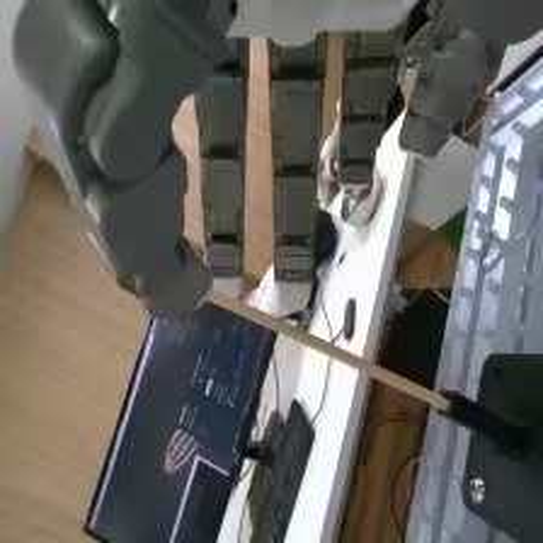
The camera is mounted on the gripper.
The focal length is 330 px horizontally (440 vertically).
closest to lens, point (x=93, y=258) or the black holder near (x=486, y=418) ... black holder near (x=486, y=418)
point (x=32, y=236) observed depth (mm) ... 2437
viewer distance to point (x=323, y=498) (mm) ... 529
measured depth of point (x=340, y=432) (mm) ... 543
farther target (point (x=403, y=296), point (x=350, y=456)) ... point (x=403, y=296)
